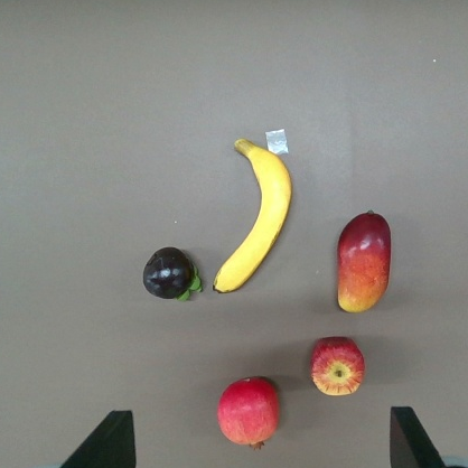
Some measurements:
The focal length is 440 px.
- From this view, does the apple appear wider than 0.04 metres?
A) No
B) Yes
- B) Yes
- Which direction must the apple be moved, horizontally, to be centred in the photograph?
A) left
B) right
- A) left
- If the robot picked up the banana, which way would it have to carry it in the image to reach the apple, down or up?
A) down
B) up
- A) down
